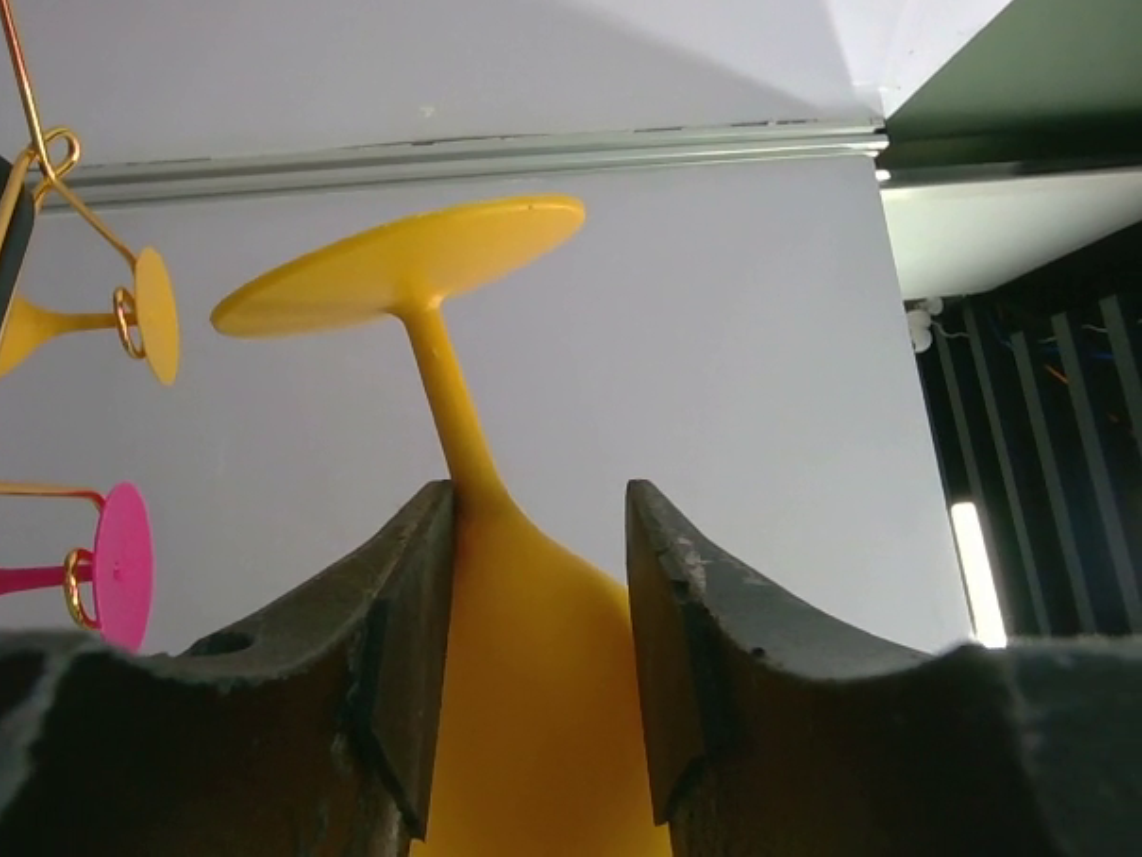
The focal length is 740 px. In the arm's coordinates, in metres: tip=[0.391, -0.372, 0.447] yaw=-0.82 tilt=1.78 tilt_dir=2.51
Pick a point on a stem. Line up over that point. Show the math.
Stem: at (469, 459)
Going straight down, the gripper lands at: (496, 504)
Offset right in the picture ≈ -0.003 m
Offset up in the picture ≈ -0.011 m (measured in the arm's xy plane; from this camera angle, the point appears above the landing spot)
Picture right, in the arm's axes = (cos(yaw), sin(yaw)) = (cos(-0.82), sin(-0.82)) = (0.682, -0.731)
Picture up, in the arm's axes = (-sin(yaw), cos(yaw)) = (0.731, 0.682)
Move = offset right × picture right + offset up × picture up = -0.003 × (0.682, -0.731) + (-0.011) × (0.731, 0.682) = (-0.010, -0.005) m
Goal = tip + move = (0.391, -0.372) + (-0.010, -0.005) = (0.381, -0.377) m
Distance to move = √((-0.010)² + (-0.005)²) = 0.011 m
Already lined up (within 0.02 m)? 0.011 < 0.02, so yes
